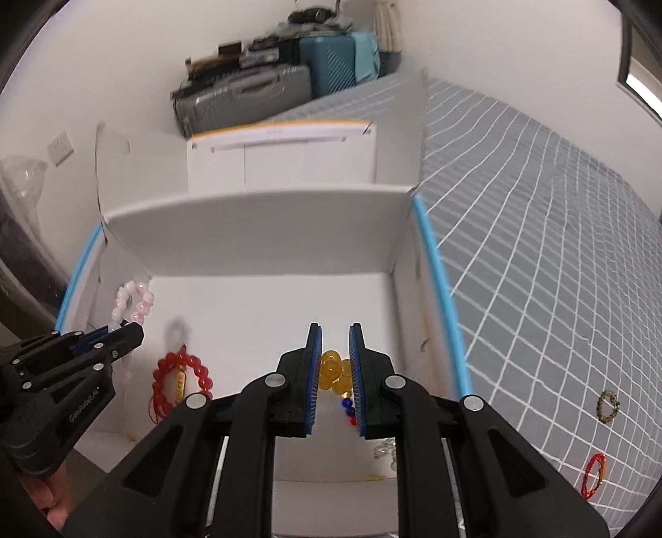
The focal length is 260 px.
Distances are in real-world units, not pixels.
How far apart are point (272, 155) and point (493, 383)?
17.65 inches

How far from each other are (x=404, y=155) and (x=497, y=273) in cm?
20.6

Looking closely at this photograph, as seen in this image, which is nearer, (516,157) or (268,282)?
(268,282)

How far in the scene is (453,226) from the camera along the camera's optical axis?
1.167 feet

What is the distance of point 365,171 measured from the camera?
0.401 meters

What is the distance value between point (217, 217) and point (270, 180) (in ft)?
0.694

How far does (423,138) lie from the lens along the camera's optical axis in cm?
18.2

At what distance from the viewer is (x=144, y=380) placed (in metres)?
0.209

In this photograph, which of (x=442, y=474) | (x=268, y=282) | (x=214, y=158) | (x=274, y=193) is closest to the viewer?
(x=442, y=474)

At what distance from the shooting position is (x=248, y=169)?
1.286 feet

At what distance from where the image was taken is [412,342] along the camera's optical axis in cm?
20.6

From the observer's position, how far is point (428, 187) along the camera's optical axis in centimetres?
42.1

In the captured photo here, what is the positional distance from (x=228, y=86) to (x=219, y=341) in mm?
702

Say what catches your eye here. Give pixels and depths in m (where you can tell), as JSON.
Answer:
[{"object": "red bangle", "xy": [594, 480]}, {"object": "brown bead bracelet", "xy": [608, 406]}, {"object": "grey checked bedcover", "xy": [538, 248], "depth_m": 0.338}, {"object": "red bead bracelet", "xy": [182, 379]}]

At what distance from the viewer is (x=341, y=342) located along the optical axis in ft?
0.805

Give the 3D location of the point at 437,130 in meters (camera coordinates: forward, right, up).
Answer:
(0.595, 0.276, 0.385)

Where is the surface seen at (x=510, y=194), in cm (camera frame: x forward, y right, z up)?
(43.3, 36.6, 16.0)

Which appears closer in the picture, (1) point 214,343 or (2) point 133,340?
(2) point 133,340
